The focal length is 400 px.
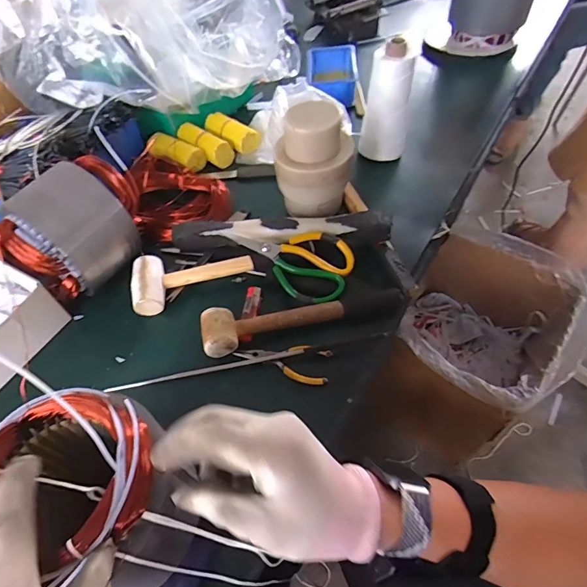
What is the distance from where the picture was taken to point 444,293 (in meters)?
1.244

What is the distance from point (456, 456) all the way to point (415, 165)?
0.789 metres

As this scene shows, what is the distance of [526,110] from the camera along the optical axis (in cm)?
219.9

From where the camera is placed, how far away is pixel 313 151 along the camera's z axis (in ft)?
1.884

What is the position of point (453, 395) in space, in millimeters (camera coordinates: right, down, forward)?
(335, 218, 867)

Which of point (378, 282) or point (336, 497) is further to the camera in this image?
point (378, 282)

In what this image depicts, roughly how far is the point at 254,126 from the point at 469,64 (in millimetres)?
545

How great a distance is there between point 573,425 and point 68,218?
1.417 m

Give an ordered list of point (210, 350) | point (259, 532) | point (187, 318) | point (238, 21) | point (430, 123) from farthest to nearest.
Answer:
point (430, 123) > point (238, 21) > point (187, 318) > point (210, 350) > point (259, 532)

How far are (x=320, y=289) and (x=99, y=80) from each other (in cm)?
51.5

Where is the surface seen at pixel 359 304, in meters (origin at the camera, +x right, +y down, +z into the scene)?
(0.097, 0.018, 0.610)

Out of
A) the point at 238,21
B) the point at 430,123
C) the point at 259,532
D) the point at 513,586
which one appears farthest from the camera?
the point at 430,123

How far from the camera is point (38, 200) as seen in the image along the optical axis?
1.572ft

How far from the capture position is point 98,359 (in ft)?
1.757

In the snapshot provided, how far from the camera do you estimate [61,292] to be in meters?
0.558

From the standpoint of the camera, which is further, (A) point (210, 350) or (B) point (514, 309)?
(B) point (514, 309)

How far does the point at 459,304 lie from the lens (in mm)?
1215

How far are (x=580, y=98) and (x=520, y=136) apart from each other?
0.955ft

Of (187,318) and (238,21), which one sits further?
(238,21)

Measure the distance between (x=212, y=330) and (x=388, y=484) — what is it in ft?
0.933

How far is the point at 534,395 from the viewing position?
0.789 m

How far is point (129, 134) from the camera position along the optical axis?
741 mm

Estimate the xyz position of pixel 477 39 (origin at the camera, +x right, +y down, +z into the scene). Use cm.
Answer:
(39.5, -54.8, 95.6)
